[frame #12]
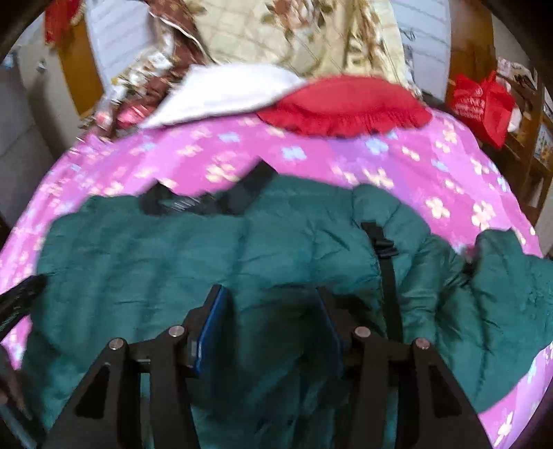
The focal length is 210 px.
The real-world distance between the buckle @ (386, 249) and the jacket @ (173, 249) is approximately 0.16 m.
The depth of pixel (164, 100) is 0.59 m.
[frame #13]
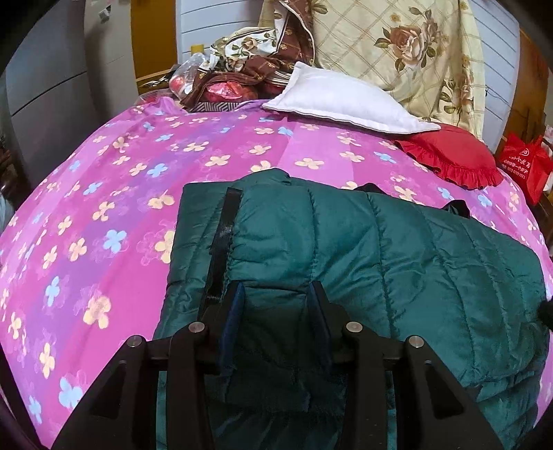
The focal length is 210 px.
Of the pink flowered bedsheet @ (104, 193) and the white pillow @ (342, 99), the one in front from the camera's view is the pink flowered bedsheet.
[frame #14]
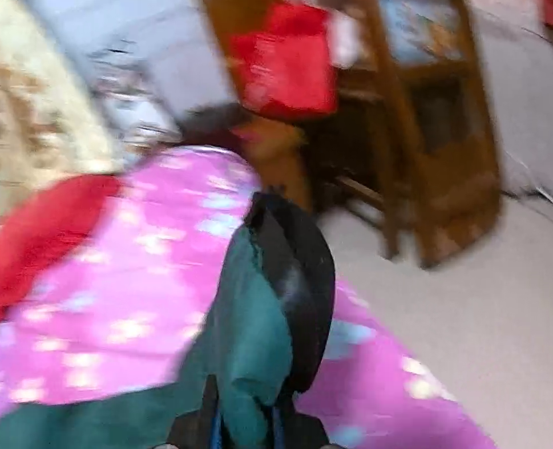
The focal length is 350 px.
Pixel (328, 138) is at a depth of 1.04 m.
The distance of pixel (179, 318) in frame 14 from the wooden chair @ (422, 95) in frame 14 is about 0.73 m.
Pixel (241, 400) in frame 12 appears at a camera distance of 0.09 m.
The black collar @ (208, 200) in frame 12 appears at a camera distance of 0.21 m.
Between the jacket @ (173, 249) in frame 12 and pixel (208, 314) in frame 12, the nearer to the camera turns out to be pixel (208, 314) in frame 12.
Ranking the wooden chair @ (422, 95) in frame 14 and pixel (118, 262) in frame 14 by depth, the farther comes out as the wooden chair @ (422, 95) in frame 14.
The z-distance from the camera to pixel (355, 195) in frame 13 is 0.14 m.
